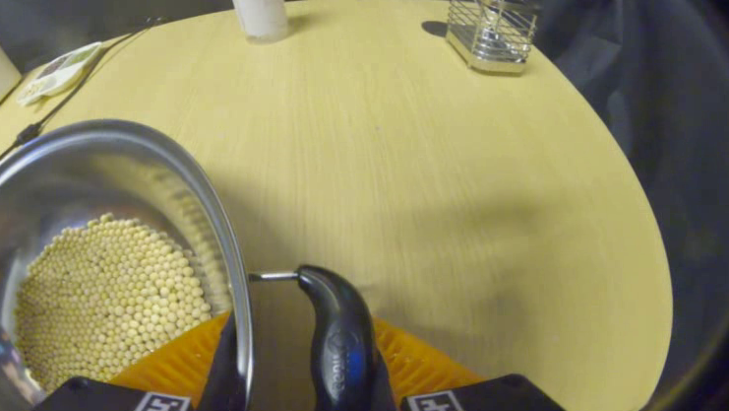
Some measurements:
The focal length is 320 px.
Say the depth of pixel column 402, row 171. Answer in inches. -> 9.0in.
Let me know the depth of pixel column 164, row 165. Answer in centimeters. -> 13.7cm.
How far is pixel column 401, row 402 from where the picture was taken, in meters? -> 0.077m.
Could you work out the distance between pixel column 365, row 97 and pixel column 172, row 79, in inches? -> 8.8in.
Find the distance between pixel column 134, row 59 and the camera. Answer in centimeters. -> 32.1cm.
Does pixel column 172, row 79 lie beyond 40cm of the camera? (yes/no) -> No.
